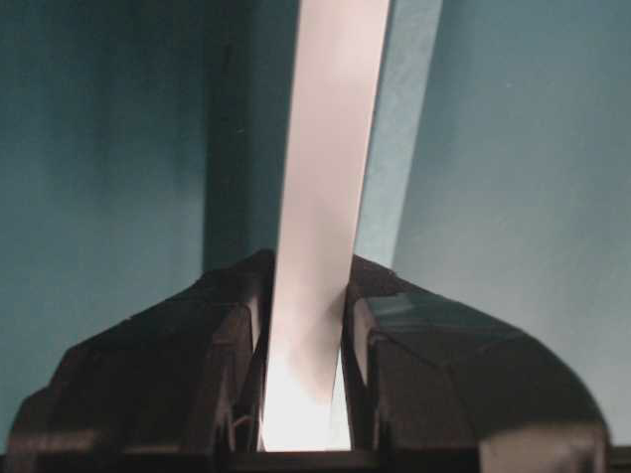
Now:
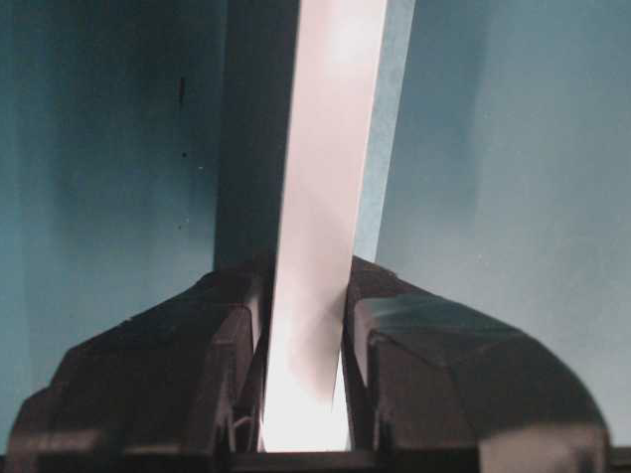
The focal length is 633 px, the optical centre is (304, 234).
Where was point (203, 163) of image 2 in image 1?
[242, 126]
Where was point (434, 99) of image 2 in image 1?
[459, 68]
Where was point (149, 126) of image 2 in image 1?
[193, 91]
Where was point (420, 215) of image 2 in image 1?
[443, 177]
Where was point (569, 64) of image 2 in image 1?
[586, 36]
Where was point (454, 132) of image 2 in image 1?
[477, 100]
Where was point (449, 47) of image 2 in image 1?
[474, 19]
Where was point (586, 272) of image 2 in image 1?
[597, 233]
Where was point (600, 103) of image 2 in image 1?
[614, 74]
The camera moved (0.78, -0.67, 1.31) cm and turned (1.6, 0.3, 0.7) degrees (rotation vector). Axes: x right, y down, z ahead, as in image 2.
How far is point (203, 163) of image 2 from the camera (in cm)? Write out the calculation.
Match in image 1: (242, 126)
Lens distortion: small
With the camera's turn undone = (242, 126) rotated by (-1.6, -0.3, -0.7) degrees = (238, 145)
Disparity in x = 238 − 203 = 35 px
Pixels from centre = 238 − 304 = -66 px
Depth = (focal length × move right − pixels from centre × move ahead) / disparity = (633 × 0.78 − (-66) × 1.31) / 35 = (493.74 − (-86.46)) / 35 = 580.2 / 35 = 16.6 cm
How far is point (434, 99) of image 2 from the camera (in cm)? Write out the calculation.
Match in image 1: (459, 68)
Lens distortion: small
With the camera's turn undone = (459, 68) rotated by (-1.6, -0.3, -0.7) degrees = (453, 85)
Disparity in x = 453 − 434 = 19 px
Pixels from centre = 453 − 304 = 149 px
Depth = (focal length × move right − pixels from centre × move ahead) / disparity = (633 × 0.78 − 149 × 1.31) / 19 = (493.74 − 195.19) / 19 = 298.55 / 19 = 15.7 cm
